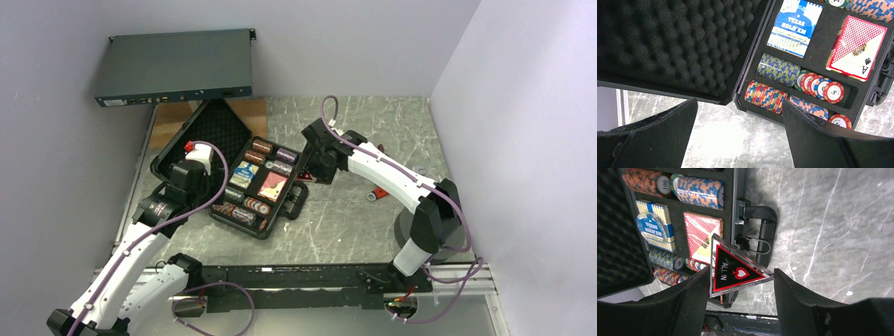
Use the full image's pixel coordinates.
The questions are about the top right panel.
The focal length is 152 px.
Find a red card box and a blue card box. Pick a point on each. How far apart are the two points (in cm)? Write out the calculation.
Red card box: pixel (858, 44), depth ≈ 24.2 cm
Blue card box: pixel (795, 26), depth ≈ 24.7 cm
Offset across the image ≈ 10.5 cm
Depth offset = 24.7 − 24.2 = 0.5 cm
Distance = √(offset across the image² + depth offset²) = √(10.5² + 0.5²) = 10.5 cm
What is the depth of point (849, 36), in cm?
24.3
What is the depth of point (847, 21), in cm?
24.3
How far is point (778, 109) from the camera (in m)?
0.25
